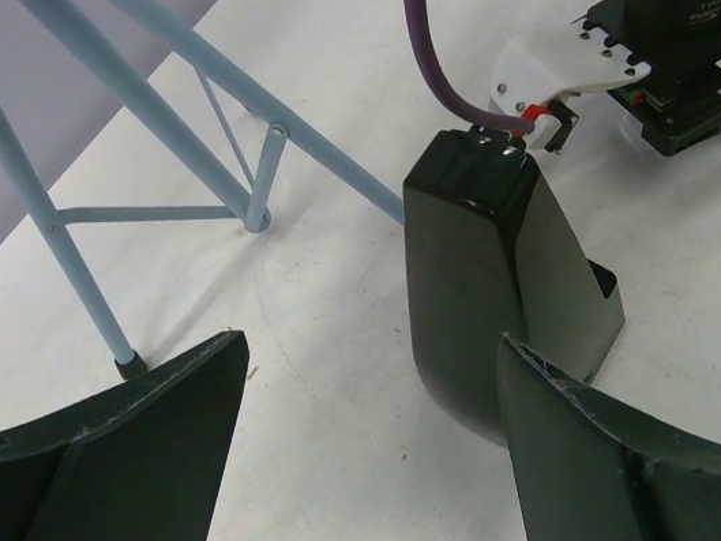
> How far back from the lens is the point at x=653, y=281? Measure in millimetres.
326 mm.
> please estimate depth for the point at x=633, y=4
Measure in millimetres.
Looks like 277 mm.
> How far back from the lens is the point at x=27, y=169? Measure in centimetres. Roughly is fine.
29 cm or so.
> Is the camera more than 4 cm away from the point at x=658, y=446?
Yes
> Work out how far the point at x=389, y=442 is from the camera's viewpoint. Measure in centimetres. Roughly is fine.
Roughly 34 cm.
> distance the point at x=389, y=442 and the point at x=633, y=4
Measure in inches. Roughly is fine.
Estimated: 11 in.
